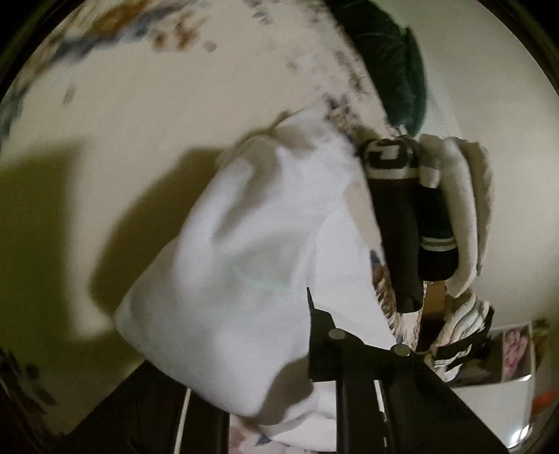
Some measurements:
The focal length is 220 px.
What's the range from the camera to the spot at pixel (207,234)? A rough figure will do. I'd estimate 9 centimetres.
how far away is the spot at pixel (324,340) from the spot at pixel (394,210)
A rough figure will do. Looks like 28 centimetres.
Tell me if the spot at pixel (137,265) is farther away than the spot at pixel (414,258). Write 1 for yes and 0 for no. 0
Is the spot at pixel (396,294) or the spot at pixel (324,340) the nearer one? The nearer one is the spot at pixel (324,340).
Estimate, in the real 3D scene, the distance from the spot at pixel (207,234) to the spot at pixel (414,258). A rough figure will do. Around 35 centimetres, point to point.
